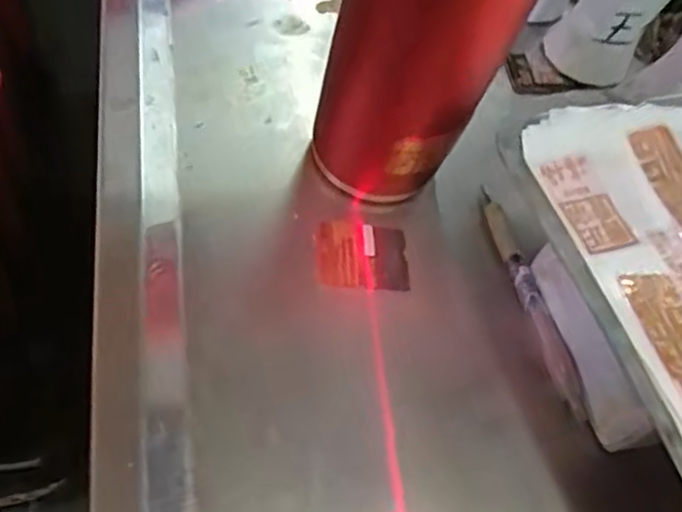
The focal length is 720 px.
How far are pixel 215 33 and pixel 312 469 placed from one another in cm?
28.1

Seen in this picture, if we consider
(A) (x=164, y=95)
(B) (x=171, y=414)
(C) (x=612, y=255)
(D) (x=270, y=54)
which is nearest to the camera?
(B) (x=171, y=414)

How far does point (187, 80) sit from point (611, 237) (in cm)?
25.6

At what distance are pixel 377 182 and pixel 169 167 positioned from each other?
118 mm

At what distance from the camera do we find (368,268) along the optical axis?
15.42 inches

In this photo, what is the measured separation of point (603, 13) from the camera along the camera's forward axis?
18.71 inches

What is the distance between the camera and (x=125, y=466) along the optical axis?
30.7 centimetres

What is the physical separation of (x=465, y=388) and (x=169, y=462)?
152 mm

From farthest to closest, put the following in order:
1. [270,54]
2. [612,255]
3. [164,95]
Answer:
[270,54] > [164,95] > [612,255]

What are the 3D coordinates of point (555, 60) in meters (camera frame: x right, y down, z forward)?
(0.147, -0.136, 0.515)

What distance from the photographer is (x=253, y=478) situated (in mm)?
323

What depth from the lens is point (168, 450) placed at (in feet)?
1.040

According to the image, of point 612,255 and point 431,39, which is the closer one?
point 431,39

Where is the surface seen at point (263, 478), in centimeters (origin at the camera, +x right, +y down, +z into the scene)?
(-3.6, 10.0, 32.4)

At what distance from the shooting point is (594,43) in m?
0.486

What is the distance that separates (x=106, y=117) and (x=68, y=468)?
1.886 feet

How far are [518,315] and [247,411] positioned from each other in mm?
154

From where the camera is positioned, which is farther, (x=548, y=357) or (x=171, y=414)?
(x=548, y=357)

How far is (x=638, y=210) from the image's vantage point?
1.262 feet

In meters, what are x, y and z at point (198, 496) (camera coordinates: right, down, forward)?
(-0.064, 0.106, 0.315)

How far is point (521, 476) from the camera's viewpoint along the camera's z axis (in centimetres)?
35.5

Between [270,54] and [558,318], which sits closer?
[558,318]

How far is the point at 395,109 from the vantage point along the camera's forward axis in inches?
14.40
